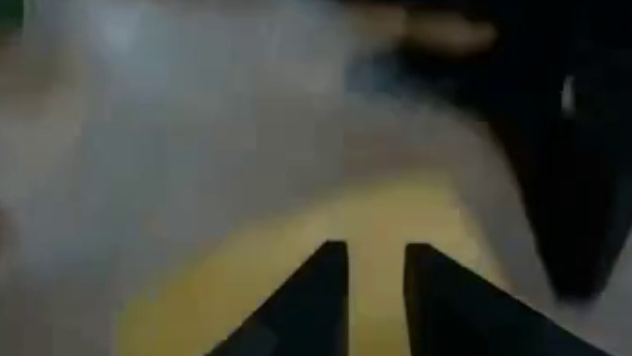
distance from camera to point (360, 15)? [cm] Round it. About 46cm.
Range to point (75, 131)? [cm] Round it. About 33cm.
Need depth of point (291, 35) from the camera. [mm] About 428mm.
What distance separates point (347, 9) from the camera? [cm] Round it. About 46cm.
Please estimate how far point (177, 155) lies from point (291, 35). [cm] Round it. About 15cm.
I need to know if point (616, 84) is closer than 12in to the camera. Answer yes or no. Yes.
